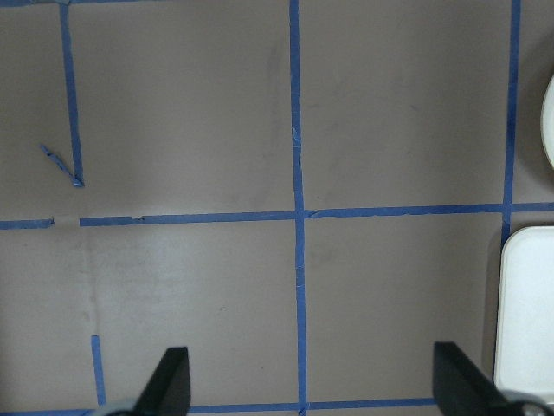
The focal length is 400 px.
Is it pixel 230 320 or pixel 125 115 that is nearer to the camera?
pixel 125 115

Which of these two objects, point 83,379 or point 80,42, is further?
point 83,379

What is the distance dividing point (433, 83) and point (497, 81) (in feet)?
0.23

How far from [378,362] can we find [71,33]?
51.2 centimetres

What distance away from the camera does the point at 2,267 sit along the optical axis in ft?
1.53

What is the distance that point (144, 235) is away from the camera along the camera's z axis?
46.2 centimetres

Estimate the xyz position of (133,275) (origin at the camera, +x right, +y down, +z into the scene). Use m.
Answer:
(-0.169, 0.078, 0.470)

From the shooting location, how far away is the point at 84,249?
1.520 feet

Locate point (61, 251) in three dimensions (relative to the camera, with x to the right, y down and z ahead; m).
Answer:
(-0.251, 0.050, 0.463)

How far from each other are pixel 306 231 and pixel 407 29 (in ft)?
0.80

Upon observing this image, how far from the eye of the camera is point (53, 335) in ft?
1.58

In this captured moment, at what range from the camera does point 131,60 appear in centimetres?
43.2

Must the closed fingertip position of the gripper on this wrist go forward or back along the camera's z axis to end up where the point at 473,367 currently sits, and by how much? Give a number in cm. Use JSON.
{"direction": "back", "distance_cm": 3.6}

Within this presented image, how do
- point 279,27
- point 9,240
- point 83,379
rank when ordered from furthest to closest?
point 83,379
point 9,240
point 279,27

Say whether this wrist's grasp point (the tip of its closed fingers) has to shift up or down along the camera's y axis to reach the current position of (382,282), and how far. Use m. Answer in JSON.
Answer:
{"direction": "down", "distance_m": 0.031}

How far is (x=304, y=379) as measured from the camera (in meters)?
0.49

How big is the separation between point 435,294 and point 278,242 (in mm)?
198

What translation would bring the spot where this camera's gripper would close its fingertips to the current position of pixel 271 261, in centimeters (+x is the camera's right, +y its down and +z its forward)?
(-2.0, 0.4, 31.0)

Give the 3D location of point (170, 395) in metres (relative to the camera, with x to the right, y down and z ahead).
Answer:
(-0.033, 0.056, 0.121)

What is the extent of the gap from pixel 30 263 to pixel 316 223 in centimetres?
33.4

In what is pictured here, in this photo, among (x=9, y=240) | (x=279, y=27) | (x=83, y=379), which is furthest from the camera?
(x=83, y=379)

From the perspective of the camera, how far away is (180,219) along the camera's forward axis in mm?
460

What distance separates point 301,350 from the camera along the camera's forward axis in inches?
19.21

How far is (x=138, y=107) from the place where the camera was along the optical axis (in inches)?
17.31

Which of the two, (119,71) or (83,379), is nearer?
(119,71)

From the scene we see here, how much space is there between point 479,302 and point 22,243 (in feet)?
1.77

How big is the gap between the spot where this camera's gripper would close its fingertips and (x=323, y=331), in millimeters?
339
